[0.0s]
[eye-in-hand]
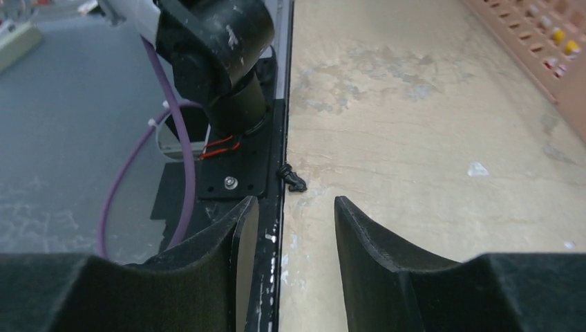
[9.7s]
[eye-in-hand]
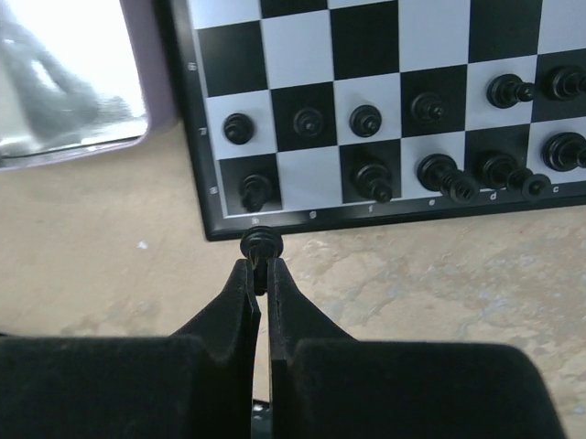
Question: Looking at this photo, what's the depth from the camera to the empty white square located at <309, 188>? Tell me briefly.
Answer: Approximately 0.213 m.

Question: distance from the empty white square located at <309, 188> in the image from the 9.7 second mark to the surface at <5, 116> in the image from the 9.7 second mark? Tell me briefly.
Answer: 0.175 m

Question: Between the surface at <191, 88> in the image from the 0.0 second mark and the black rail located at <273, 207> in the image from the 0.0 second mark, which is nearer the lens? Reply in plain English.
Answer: Closer: the surface at <191, 88> in the image from the 0.0 second mark

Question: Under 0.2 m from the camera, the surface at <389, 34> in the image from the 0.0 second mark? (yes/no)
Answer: no

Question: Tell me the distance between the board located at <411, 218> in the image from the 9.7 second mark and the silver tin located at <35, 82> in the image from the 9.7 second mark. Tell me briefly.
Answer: Estimated: 0.217 m.

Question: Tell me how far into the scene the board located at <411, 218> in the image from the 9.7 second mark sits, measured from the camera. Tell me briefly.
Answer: Estimated at 0.220 m.

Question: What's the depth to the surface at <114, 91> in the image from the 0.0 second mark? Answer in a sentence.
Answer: It's about 0.410 m away.

